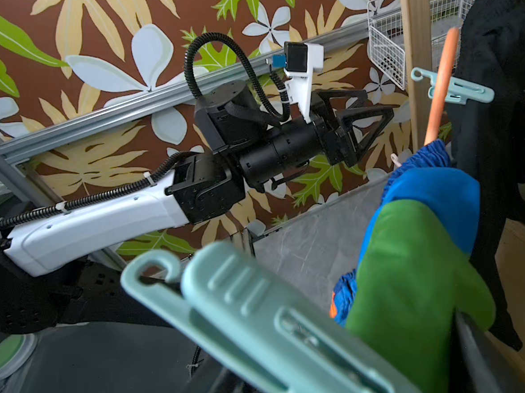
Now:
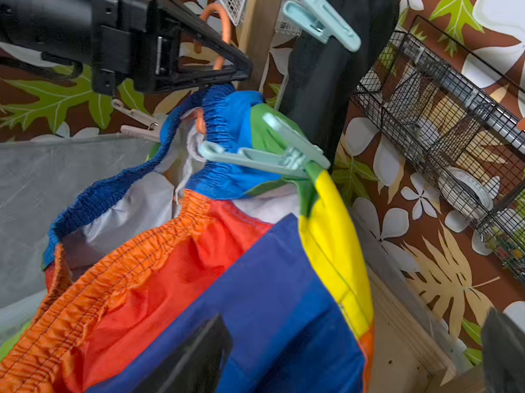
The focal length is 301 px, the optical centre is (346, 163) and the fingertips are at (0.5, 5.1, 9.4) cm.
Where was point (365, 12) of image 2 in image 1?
[493, 64]
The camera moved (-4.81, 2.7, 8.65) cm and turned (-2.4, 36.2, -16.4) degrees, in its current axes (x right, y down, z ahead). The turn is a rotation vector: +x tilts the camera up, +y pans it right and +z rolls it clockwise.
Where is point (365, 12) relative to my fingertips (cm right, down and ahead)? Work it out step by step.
Match in image 1: (493, 64)
Lens distortion: small
With the camera's turn undone = (493, 64) rotated by (2.4, -36.2, 16.4) degrees = (316, 77)
Disparity in y = 77 - 12 = 65 px
Pixels from centre = 77 - 163 = -86 px
Depth = (focal length * move down - pixels from centre * move ahead) / disparity = (301 * 2.7 - (-86) * 8.65) / 65 = (812.7 - (-743.9)) / 65 = 1556.6 / 65 = 23.9 cm
Right of the camera ~ 1.5 cm
Down from the camera ~ -11.3 cm
Offset = (right, down, depth) - fingertips = (1.5, -11.3, 23.9) - (0.5, 5.1, 9.4) = (1.0, -16.4, 14.5) cm
Between the fingers? no
